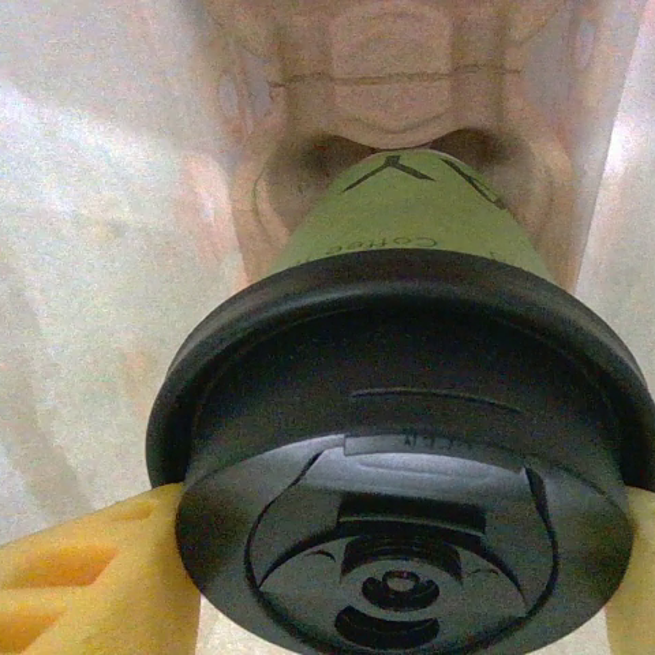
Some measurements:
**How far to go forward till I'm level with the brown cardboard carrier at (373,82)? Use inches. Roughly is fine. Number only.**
4

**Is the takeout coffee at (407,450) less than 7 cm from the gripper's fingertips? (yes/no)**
yes

